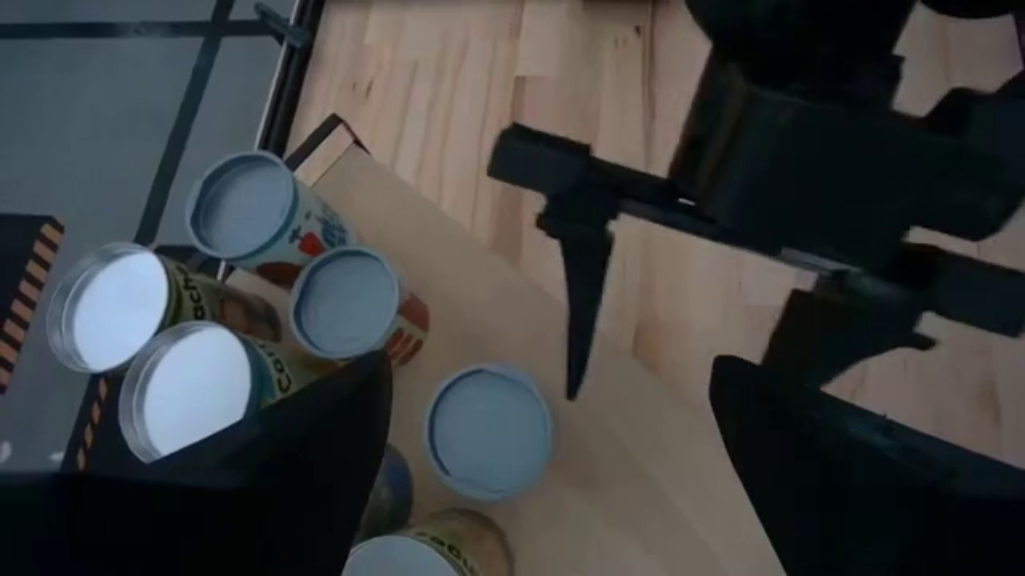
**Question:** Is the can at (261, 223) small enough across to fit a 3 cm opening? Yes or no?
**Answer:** No.

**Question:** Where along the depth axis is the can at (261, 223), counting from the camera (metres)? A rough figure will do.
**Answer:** Roughly 0.28 m from the viewpoint.

